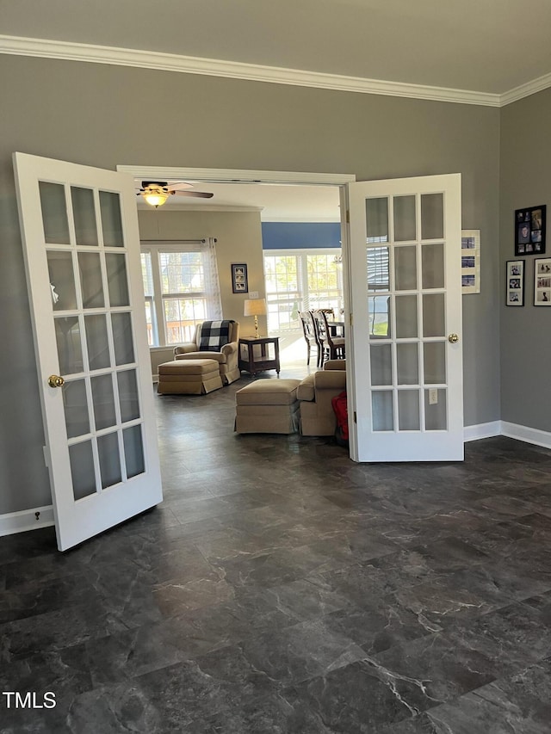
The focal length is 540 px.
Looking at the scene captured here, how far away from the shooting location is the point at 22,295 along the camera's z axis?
3125 millimetres

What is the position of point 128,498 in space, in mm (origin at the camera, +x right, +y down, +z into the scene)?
(-905, 812, 3312)

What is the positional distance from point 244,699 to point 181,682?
251 mm

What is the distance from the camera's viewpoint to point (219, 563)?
277 cm

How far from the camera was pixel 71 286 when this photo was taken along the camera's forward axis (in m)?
3.01

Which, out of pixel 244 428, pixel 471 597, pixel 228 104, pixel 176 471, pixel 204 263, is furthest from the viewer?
pixel 204 263

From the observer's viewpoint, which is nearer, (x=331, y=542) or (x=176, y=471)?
(x=331, y=542)

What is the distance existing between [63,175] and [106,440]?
4.97 feet

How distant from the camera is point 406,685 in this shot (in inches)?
73.0

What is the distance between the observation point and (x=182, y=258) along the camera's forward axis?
29.5 feet

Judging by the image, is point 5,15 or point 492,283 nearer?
point 5,15

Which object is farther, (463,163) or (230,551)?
(463,163)

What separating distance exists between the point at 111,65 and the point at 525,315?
353 centimetres

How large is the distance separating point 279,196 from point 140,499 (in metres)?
6.18

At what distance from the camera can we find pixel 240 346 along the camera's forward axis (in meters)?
9.18

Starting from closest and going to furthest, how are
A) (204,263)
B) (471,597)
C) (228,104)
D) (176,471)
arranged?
(471,597)
(228,104)
(176,471)
(204,263)

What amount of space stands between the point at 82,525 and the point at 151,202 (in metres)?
3.91

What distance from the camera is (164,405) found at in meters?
6.95

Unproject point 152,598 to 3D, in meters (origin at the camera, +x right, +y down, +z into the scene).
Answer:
(-0.56, 1.07, 2.47)

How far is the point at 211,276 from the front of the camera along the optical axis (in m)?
9.05

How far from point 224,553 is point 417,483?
1.53 metres

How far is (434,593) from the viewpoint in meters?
2.40

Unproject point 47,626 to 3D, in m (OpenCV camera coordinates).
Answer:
(-0.98, 1.11, 2.30)
